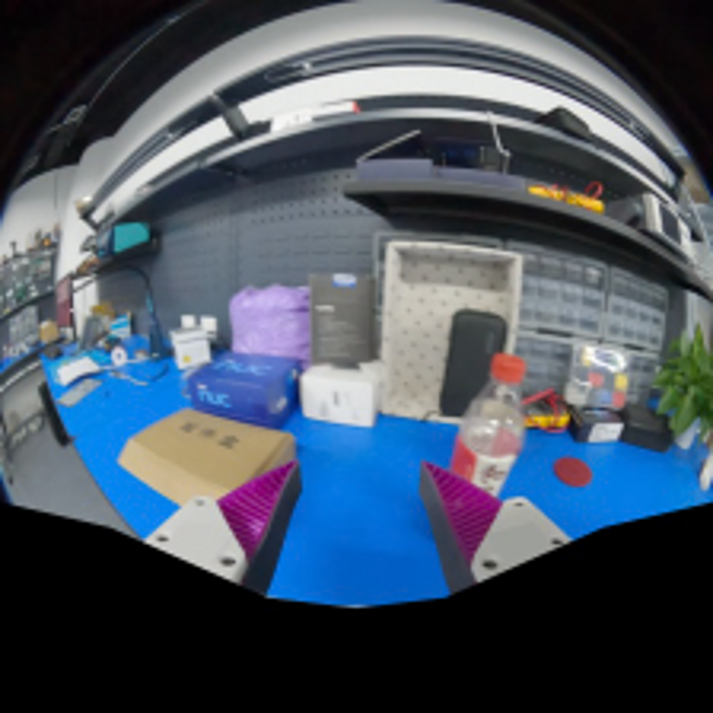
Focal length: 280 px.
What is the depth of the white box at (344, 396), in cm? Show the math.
Real size ≈ 15.5 cm
Opposite edges: (300, 396), (377, 396)
Apparent size = 377 - 300 = 77 px
Depth = focal length · real size / apparent size = 280 · 15.5 / 77 = 56.4 cm
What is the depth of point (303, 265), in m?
0.821
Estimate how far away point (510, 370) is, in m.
0.204
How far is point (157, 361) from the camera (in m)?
0.845
